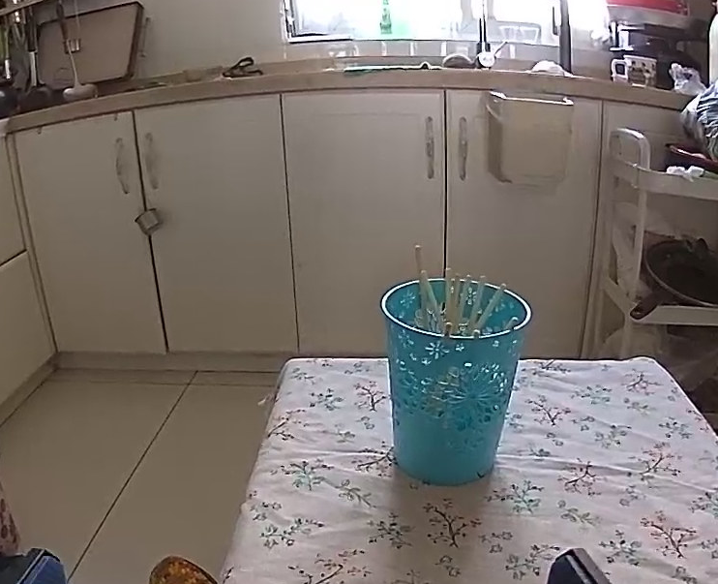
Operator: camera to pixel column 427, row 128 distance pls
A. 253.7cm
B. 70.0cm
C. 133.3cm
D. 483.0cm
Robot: C
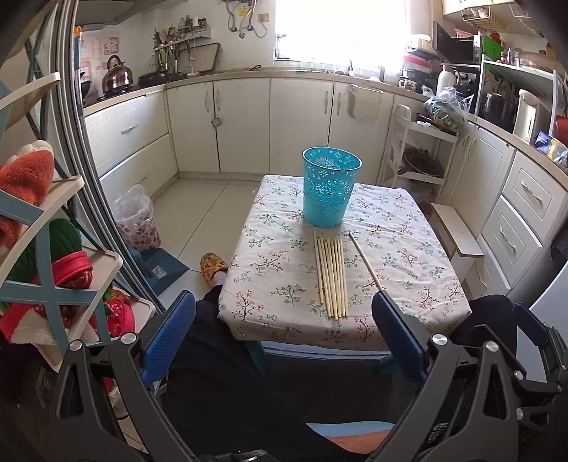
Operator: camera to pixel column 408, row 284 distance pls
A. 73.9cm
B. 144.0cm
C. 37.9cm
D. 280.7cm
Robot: C
